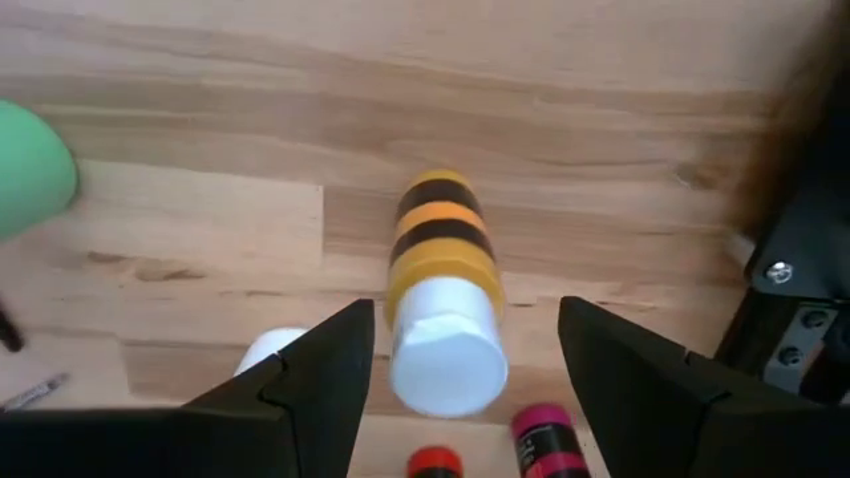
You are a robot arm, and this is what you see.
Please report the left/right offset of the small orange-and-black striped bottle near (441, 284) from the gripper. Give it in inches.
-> 0.3 inches left
